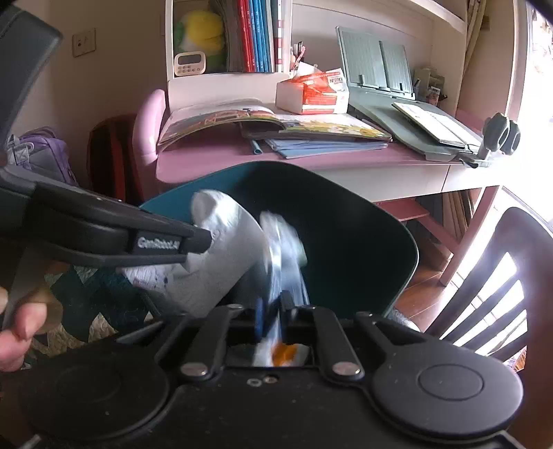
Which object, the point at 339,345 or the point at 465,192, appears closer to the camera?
the point at 339,345

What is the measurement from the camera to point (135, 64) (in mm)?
582

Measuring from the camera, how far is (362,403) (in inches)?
1.73

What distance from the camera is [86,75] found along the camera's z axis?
1.757 feet

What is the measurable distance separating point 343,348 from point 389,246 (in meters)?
0.206

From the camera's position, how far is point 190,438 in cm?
3.4

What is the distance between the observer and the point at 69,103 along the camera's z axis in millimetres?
559

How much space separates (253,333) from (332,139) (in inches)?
13.92

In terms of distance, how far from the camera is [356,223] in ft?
0.905

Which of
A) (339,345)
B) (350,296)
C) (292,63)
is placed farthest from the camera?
(292,63)

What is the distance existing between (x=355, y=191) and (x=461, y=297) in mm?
280

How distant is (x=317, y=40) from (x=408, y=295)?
3.656ft

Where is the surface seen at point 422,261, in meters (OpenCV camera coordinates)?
(0.812, 0.146, 1.215)

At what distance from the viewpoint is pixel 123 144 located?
2.158ft

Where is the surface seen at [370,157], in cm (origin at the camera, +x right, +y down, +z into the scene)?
(15.5, -12.0, 37.1)

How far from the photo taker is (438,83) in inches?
31.04

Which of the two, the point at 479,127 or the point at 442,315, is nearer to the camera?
the point at 442,315

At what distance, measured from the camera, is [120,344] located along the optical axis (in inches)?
2.42

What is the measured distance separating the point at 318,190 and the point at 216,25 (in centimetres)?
53.6

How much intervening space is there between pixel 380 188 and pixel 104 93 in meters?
0.819

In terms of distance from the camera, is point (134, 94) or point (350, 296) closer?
point (350, 296)

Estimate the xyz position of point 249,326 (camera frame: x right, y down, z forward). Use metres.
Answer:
(-0.008, 0.034, 0.090)

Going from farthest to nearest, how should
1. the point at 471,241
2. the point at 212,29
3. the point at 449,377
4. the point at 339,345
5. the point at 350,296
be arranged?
the point at 471,241 > the point at 212,29 > the point at 350,296 > the point at 339,345 > the point at 449,377
